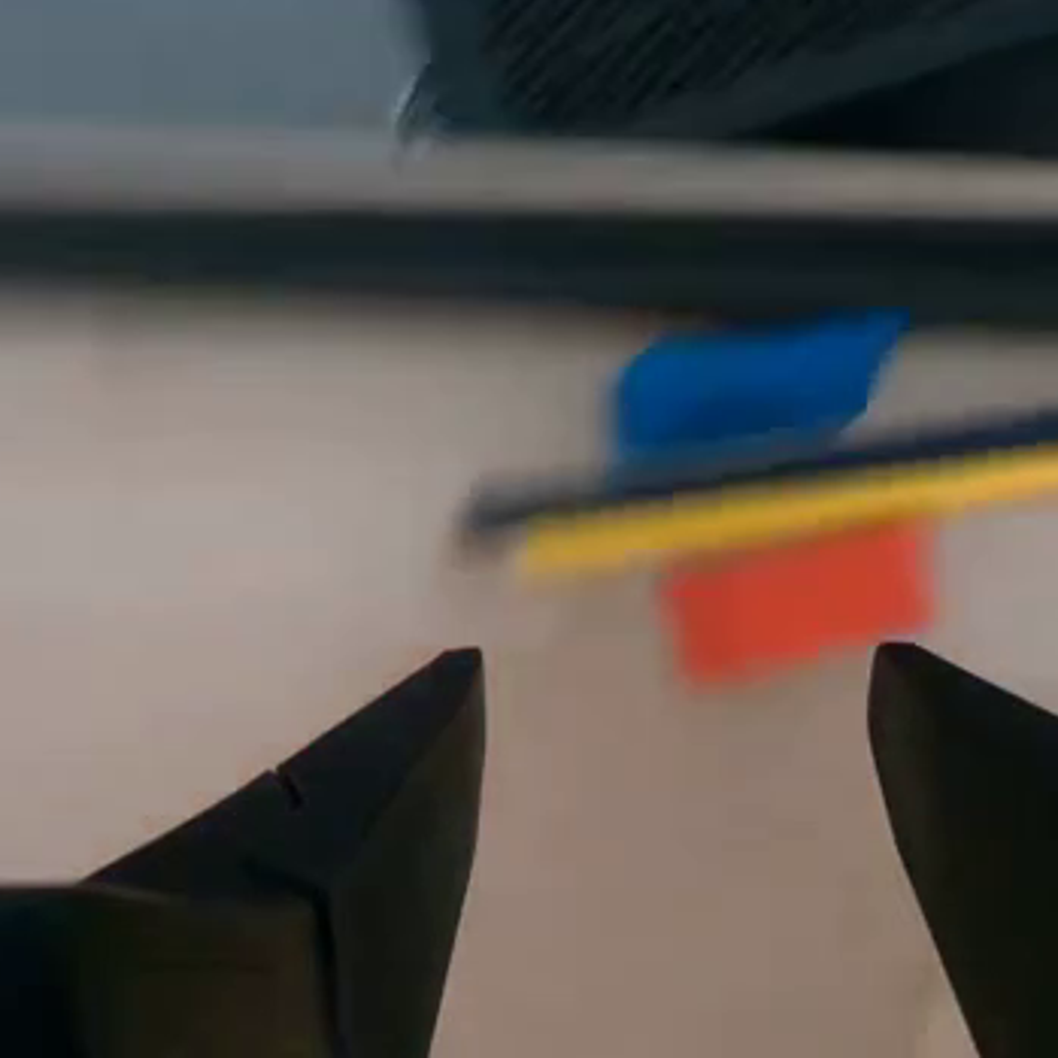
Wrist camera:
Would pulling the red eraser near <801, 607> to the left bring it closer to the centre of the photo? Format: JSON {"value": "yes"}
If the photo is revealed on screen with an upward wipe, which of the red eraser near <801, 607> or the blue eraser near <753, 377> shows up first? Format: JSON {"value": "the red eraser"}
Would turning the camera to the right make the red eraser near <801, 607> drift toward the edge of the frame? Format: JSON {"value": "no"}
